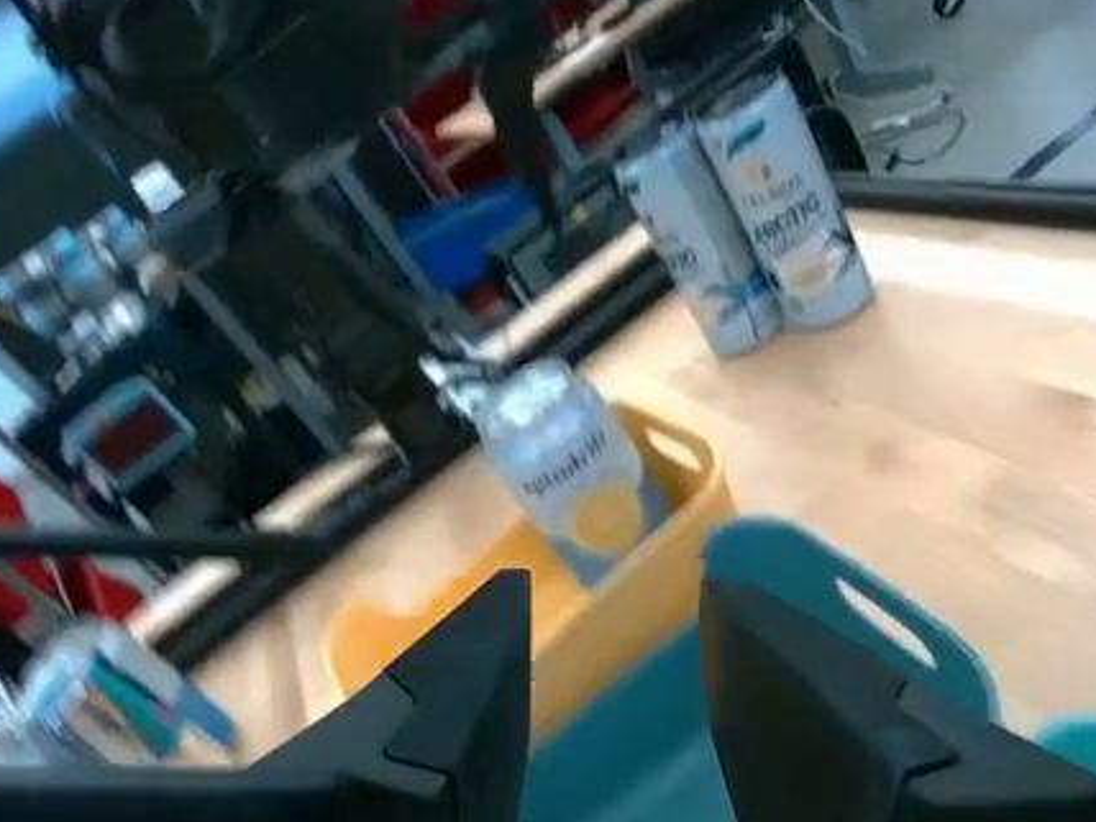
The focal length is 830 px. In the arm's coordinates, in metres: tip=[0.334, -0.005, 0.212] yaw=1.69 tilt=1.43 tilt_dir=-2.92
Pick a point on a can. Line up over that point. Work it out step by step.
Can: at (754, 124)
Spot straight below the gripper: below the picture
Error right in the picture ≈ 0.087 m
Error up in the picture ≈ 0.411 m
Picture right, in the arm's axes = (cos(yaw), sin(yaw)) = (cos(1.69), sin(1.69)) = (-0.119, 0.993)
Picture up, in the arm's axes = (-sin(yaw), cos(yaw)) = (-0.993, -0.119)
Move = error right × picture right + error up × picture up = 0.087 × (-0.119, 0.993) + 0.411 × (-0.993, -0.119) = (-0.418, 0.037) m
Goal = tip + move = (0.334, -0.005) + (-0.418, 0.037) = (-0.084, 0.032) m
Length of the move = √((-0.418)² + 0.037²) = 0.420 m
Lined up to begin with (within 0.02 m)? 0.420 ≥ 0.02, so no
